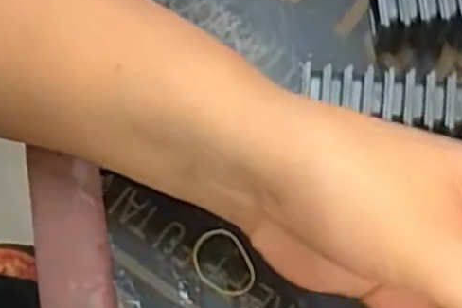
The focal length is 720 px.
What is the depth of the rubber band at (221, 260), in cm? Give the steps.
Edge pixels: (224, 228), (224, 298)
Actual size ≈ 3.2 cm
Apparent size = 298 − 228 = 70 px
Distance = focal length × actual size / apparent size = 720 × 3.2 / 70 = 32.9 cm
